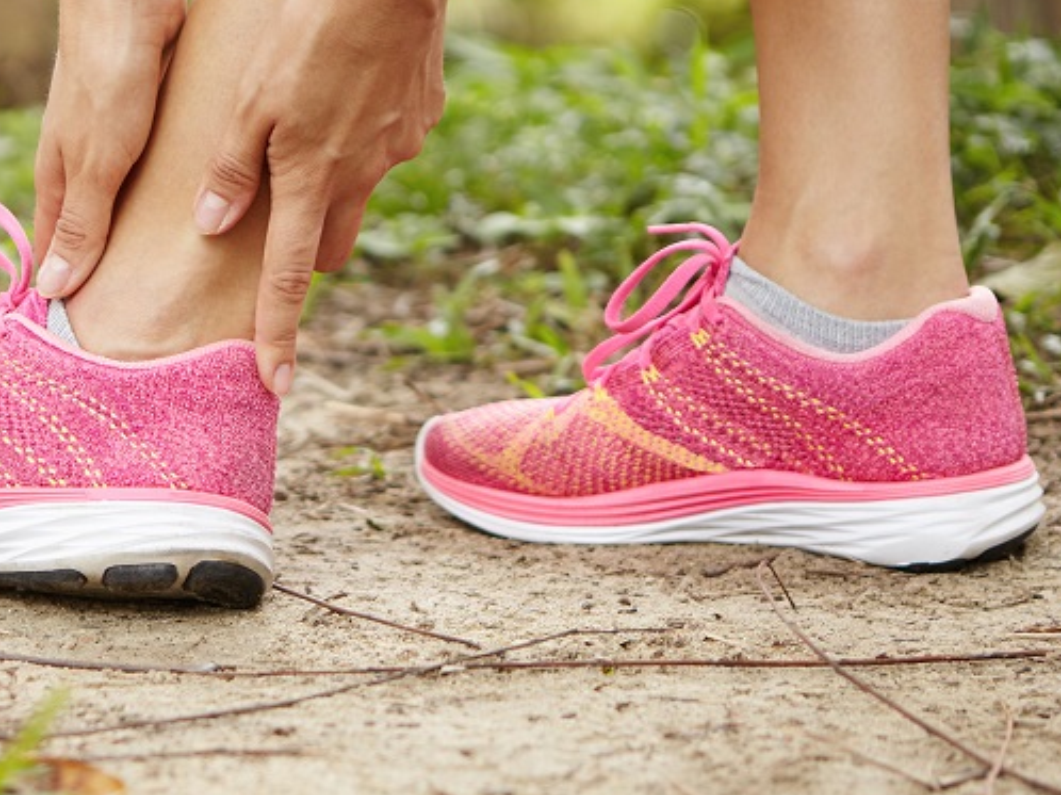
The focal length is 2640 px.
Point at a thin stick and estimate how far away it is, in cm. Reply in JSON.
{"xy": [352, 670], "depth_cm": 101.5}
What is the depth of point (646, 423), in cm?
120.6
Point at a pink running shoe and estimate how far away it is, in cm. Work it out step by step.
Position in the image: (757, 435)
Edges: (420, 435), (1025, 431)
Size in pixels = sqrt((1025 - 420)^2 + (435 - 431)^2) = 605 px
True size ≈ 27.1 cm
Distance from the camera = focal length * true size / size in pixels = 2640 * 27.1 / 605 = 118.3 cm
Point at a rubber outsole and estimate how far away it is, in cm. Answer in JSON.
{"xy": [39, 550], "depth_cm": 108.4}
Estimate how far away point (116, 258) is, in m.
1.121
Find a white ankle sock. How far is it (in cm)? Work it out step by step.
Position in the image: (806, 318)
Edges: (729, 280), (876, 344)
Size in pixels = sqrt((876 - 729)^2 + (344 - 280)^2) = 160 px
True size ≈ 7.2 cm
Distance from the camera = focal length * true size / size in pixels = 2640 * 7.2 / 160 = 118.8 cm
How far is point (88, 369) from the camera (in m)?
1.102
